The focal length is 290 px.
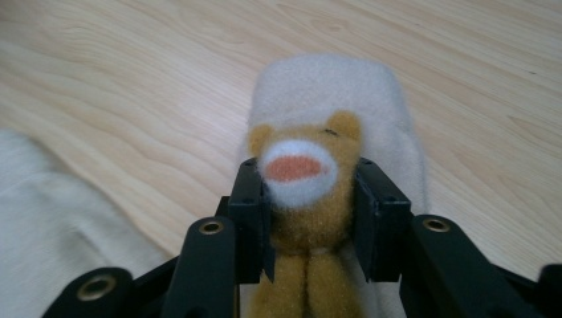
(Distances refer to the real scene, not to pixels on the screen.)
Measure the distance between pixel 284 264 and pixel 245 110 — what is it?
0.156m

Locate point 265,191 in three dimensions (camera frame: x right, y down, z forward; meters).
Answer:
(-0.004, 0.009, 0.081)

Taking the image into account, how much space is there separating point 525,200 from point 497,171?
2.4 cm

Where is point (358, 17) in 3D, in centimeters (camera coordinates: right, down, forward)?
(7.4, -13.3, 27.1)

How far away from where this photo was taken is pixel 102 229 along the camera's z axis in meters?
0.174

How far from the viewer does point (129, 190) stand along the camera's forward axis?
0.186 m

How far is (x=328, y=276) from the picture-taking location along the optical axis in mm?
74

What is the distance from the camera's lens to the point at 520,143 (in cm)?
20.9

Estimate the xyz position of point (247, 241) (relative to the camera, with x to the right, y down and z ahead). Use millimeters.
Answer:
(-8, 21, 72)

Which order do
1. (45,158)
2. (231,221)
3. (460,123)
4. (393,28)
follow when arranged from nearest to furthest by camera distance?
1. (231,221)
2. (45,158)
3. (460,123)
4. (393,28)

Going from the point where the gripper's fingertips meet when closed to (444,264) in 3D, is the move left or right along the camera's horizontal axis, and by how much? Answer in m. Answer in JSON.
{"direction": "right", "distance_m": 0.023}

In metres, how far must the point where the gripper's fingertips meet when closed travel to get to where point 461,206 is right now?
0.133

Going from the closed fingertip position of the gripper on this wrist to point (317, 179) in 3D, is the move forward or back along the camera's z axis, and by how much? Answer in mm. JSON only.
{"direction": "back", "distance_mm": 33}

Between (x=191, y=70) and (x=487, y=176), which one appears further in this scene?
(x=191, y=70)

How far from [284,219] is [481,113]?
21.6cm

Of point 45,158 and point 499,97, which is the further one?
point 499,97

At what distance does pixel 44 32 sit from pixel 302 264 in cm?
31.2

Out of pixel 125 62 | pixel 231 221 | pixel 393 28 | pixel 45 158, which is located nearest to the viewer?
pixel 231 221

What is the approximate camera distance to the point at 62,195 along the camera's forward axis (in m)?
0.183

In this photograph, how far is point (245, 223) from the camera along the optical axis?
0.232 ft

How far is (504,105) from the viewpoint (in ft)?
0.740

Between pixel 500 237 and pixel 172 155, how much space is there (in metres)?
0.218

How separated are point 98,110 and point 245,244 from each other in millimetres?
201

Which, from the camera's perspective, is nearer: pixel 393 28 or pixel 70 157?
pixel 70 157

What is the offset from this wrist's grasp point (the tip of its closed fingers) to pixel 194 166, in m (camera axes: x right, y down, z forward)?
(-0.067, -0.001, 0.083)

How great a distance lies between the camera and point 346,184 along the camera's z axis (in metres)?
0.083

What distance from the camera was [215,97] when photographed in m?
0.223
